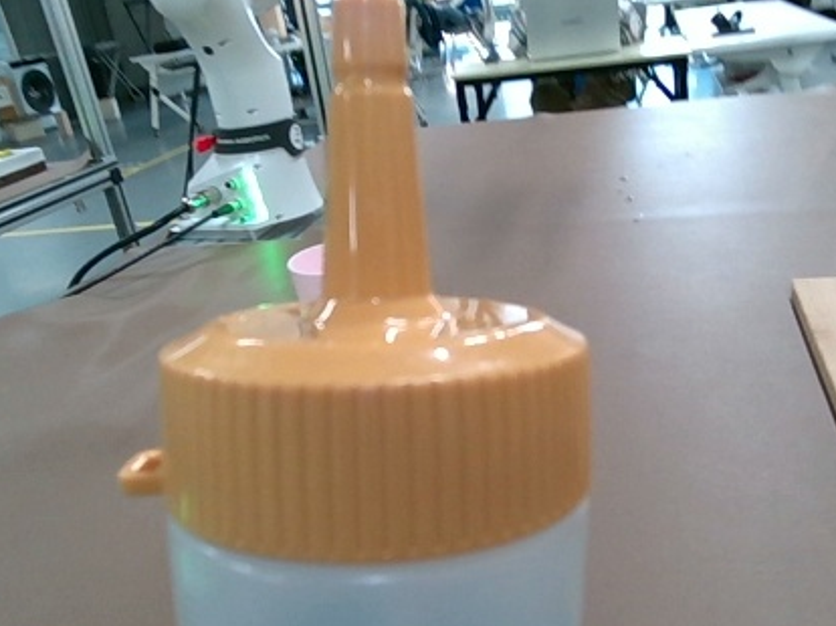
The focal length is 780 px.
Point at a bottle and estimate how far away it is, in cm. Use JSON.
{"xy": [370, 467], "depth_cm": 7.5}
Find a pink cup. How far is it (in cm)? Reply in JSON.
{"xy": [307, 261], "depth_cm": 59.8}
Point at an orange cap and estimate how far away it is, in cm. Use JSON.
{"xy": [384, 421], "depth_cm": 7.5}
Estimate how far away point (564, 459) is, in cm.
8.8
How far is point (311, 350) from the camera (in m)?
0.08
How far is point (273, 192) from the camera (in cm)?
112.1
